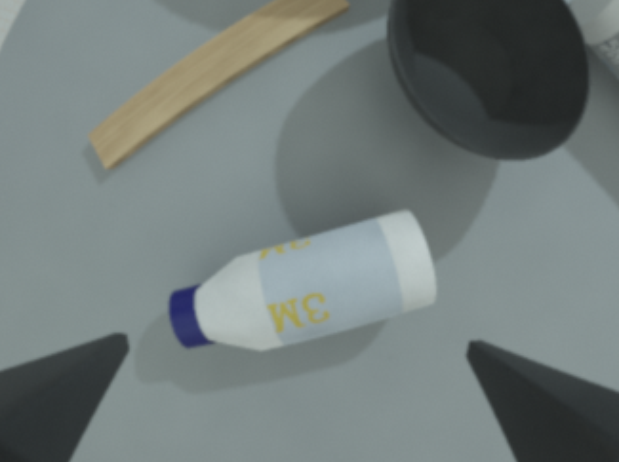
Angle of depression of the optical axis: 82°
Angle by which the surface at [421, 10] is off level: 53°
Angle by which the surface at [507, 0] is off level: 60°
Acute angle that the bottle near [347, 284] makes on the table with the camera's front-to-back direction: 73°
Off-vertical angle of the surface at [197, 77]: 90°
